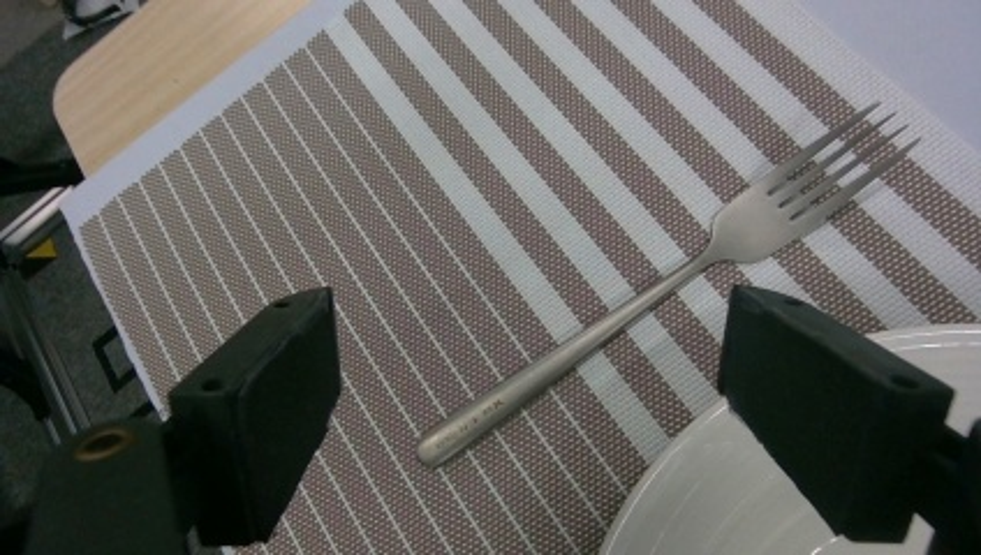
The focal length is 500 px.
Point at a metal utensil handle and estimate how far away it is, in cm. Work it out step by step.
Location: (475, 419)
Edges: (419, 458), (702, 257)
Size in pixels = √((702 − 419)² + (458 − 257)²) = 347 px
True size ≈ 12.8 cm
Distance from the camera = focal length × true size ÷ size in pixels = 500 × 12.8 ÷ 347 = 18.4 cm
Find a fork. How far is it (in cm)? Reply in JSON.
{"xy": [794, 197], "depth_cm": 18.1}
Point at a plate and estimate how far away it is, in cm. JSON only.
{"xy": [716, 502], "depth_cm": 14.3}
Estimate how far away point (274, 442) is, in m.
0.070
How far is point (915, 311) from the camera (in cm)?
16.8
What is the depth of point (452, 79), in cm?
21.8
